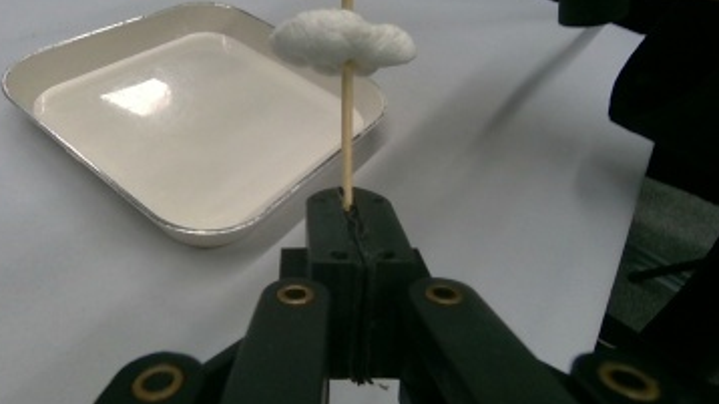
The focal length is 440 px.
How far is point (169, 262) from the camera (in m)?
0.170
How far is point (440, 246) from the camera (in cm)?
19.9
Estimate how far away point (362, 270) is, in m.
0.081
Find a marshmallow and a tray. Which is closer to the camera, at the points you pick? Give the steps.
Marshmallow: at (326, 37), depth ~ 9.9 cm
Tray: at (165, 95), depth ~ 23.7 cm
Depths: 9.9 < 23.7
Closer: marshmallow
